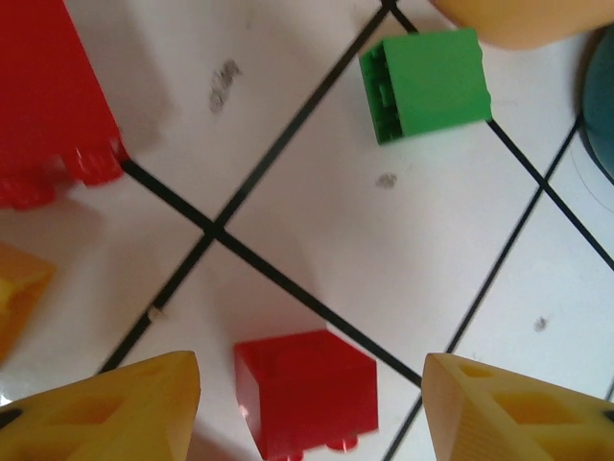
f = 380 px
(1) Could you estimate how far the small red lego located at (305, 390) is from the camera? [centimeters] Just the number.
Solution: 9.2
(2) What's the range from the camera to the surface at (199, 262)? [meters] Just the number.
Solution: 0.112
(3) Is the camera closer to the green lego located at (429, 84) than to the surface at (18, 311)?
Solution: No
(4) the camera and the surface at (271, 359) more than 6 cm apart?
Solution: Yes
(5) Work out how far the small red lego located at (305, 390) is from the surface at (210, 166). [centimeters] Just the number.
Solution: 6.7
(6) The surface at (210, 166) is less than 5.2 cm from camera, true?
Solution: No
